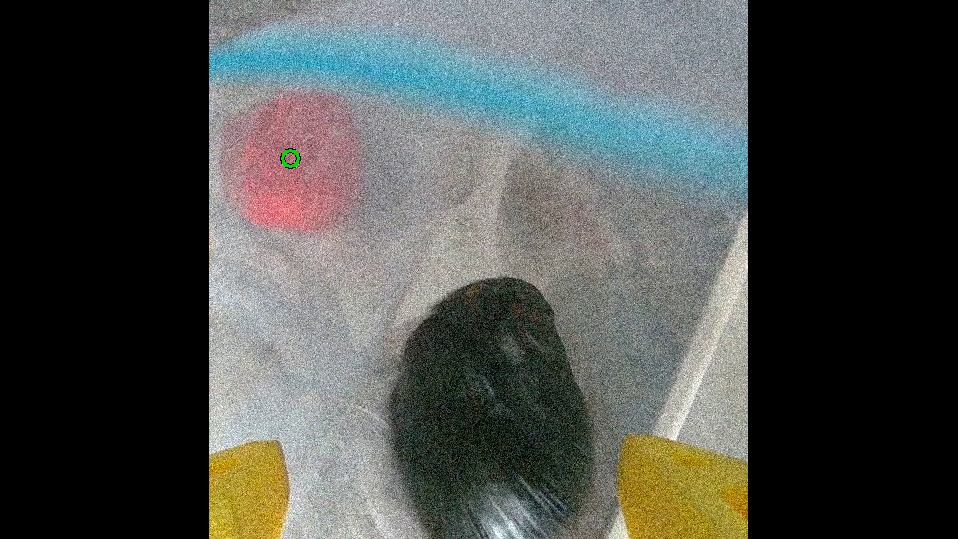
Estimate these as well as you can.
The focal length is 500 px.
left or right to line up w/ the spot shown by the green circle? Left.
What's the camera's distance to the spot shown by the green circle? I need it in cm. 23.0 cm from the camera.
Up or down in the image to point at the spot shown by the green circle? Up, in the camera frame.
